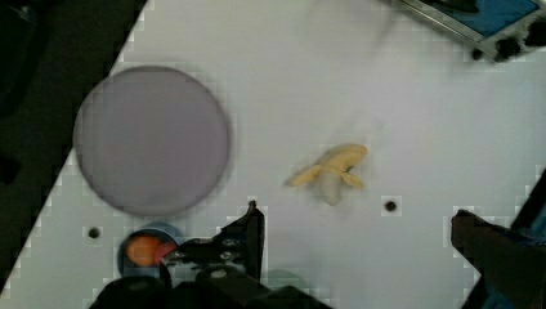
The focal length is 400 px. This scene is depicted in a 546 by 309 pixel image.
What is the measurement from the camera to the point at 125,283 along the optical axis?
3.91 inches

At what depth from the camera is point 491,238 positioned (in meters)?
0.142

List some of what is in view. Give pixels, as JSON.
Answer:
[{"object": "mauve-grey plate", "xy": [152, 138]}, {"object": "banana", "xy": [331, 173]}]

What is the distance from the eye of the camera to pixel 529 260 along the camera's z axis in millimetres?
120

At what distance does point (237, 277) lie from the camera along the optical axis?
101 millimetres

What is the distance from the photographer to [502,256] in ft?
0.441
